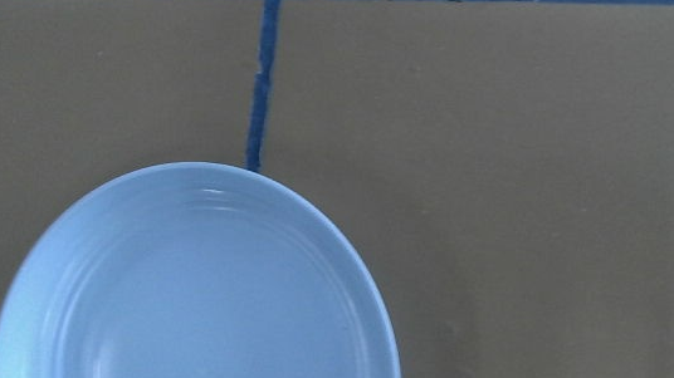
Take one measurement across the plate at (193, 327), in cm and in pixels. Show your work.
Physical size ~ 18.8 cm
Opposite edges: (3, 307), (385, 307)
Apparent size = 385 - 3 = 382 px
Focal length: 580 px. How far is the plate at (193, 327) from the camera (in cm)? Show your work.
Depth = focal length * physical size / apparent size = 580 * 18.8 / 382 = 28.5 cm
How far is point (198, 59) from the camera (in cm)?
31.5
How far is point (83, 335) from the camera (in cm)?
29.8
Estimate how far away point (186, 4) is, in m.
0.322
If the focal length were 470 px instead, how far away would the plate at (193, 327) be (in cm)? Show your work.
Depth = focal length * physical size / apparent size = 470 * 18.8 / 382 = 23.1 cm
